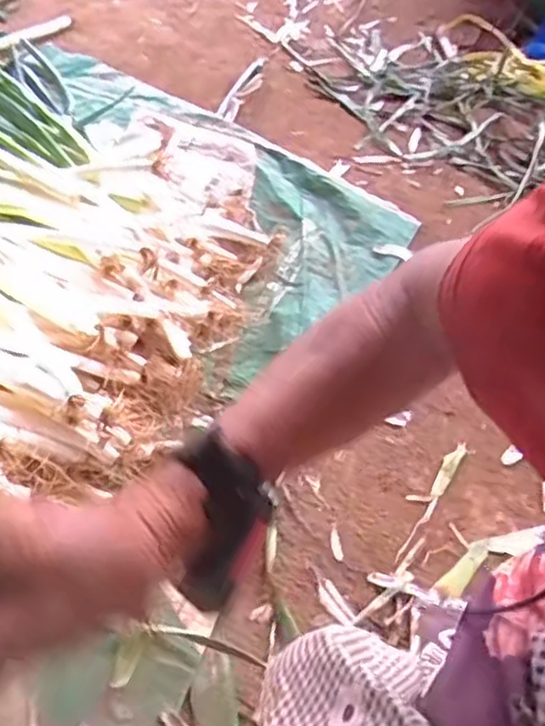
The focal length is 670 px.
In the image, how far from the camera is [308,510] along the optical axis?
0.876 m

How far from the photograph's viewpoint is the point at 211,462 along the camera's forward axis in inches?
13.68

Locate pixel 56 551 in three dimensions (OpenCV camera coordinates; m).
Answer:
(-0.095, 0.082, 0.299)

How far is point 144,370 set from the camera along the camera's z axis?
86.6cm

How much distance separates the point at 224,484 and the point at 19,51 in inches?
53.08

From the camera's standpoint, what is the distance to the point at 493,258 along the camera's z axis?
326mm

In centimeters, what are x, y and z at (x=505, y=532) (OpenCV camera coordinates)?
(28.8, 20.8, 86.4)

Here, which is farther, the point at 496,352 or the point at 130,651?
the point at 130,651

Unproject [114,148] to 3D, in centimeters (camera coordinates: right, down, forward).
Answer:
(-30.9, -42.0, 126.2)

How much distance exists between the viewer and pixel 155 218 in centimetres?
102.1

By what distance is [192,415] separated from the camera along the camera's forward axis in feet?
3.173

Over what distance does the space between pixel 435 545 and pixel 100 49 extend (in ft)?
4.303

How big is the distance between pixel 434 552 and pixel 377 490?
0.100 meters

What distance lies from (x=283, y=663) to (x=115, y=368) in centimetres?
41.4

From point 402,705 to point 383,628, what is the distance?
377 millimetres

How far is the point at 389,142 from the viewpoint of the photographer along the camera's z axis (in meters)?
1.258

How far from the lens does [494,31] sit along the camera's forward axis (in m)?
1.398

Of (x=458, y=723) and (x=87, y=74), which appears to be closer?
(x=458, y=723)

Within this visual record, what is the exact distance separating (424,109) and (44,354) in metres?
0.908

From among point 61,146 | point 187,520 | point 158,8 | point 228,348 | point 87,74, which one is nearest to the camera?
point 187,520

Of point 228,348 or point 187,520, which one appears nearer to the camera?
point 187,520

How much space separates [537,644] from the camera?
15.82 inches

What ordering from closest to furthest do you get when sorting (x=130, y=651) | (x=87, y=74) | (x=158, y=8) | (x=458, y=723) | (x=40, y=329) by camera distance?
(x=458, y=723)
(x=130, y=651)
(x=40, y=329)
(x=87, y=74)
(x=158, y=8)
